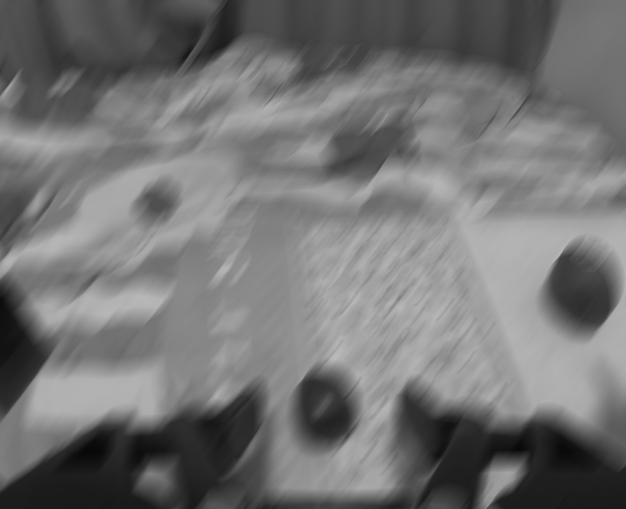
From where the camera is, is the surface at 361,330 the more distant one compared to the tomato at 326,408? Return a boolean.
True
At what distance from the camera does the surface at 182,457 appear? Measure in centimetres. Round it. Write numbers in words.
Seven centimetres.
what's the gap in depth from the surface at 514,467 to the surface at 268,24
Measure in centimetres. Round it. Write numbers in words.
Ninety-six centimetres.
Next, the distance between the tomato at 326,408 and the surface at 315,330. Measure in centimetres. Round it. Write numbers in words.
Six centimetres.
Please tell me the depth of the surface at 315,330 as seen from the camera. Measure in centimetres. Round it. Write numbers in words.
Twenty-two centimetres.
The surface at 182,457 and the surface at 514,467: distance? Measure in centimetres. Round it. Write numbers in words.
Seventeen centimetres.
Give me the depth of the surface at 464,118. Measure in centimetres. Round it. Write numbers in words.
Seventy-six centimetres.
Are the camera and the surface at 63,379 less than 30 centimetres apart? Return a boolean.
False
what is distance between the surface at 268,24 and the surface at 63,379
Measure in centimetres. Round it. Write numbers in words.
One hundred nineteen centimetres.
